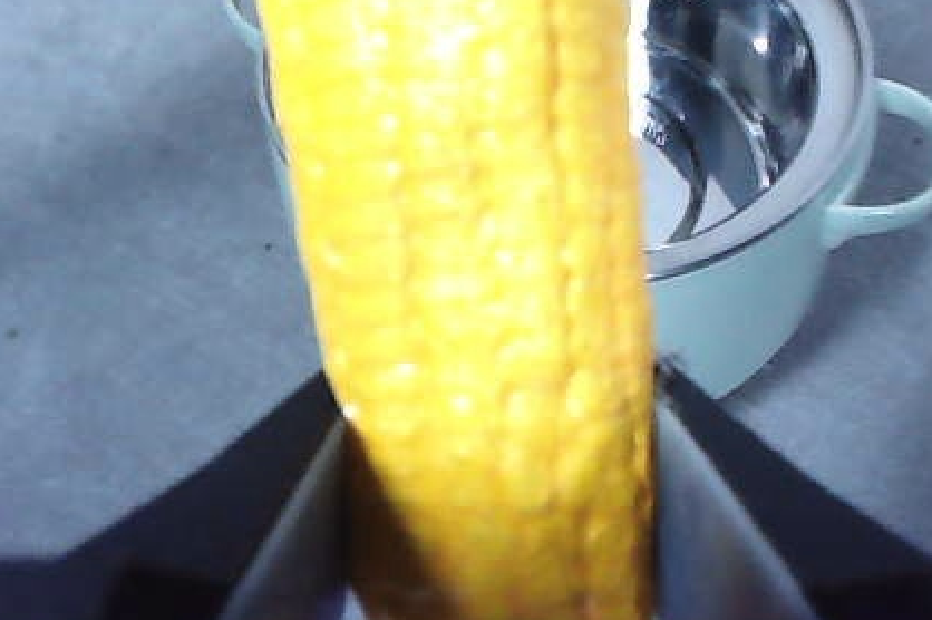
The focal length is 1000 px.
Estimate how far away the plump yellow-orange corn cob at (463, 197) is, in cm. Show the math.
Real size: about 3.6 cm
Endpoints: (292, 208), (639, 186)
Size in pixels = sqrt((639 - 292)^2 + (208 - 186)^2) = 348 px
Distance from the camera = focal length * real size / size in pixels = 1000 * 3.6 / 348 = 10.3 cm
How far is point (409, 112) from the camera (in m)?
0.10
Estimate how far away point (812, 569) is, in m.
0.08
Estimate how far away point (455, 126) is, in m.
0.10
